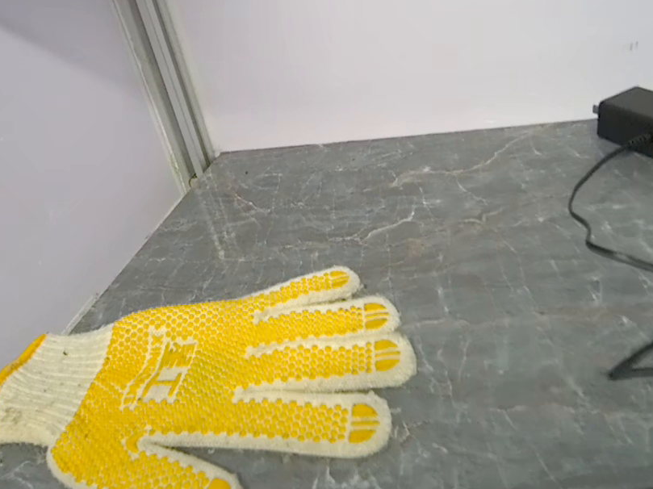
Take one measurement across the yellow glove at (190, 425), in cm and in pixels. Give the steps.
Real span ≈ 18.6 cm
Edges: (47, 461), (414, 370)
Span in the image = √((414 - 47)² + (461 - 370)²) = 378 px
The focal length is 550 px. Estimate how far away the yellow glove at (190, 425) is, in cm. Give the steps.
Distance = focal length × real span / span in the image = 550 × 18.6 / 378 = 27.1 cm
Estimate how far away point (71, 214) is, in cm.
44.9
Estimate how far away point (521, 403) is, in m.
0.239
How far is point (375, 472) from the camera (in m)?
0.230
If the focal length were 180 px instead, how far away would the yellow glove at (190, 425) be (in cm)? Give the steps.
Distance = focal length × real span / span in the image = 180 × 18.6 / 378 = 8.9 cm
